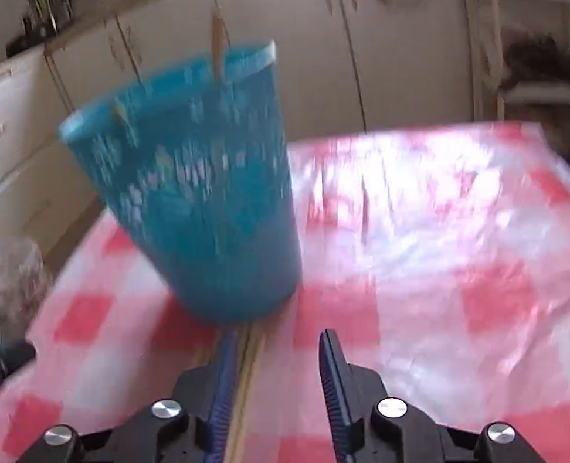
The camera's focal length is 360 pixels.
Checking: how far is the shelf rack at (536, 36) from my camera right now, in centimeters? ~73.4 centimeters
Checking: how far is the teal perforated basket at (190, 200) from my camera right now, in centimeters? ~17.4 centimeters
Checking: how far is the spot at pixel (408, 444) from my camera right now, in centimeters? ~6.2 centimeters
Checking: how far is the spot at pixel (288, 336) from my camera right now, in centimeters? ~22.8 centimeters
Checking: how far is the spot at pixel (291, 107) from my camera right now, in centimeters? ~114.5 centimeters
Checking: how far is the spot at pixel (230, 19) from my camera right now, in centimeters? ~97.4 centimeters
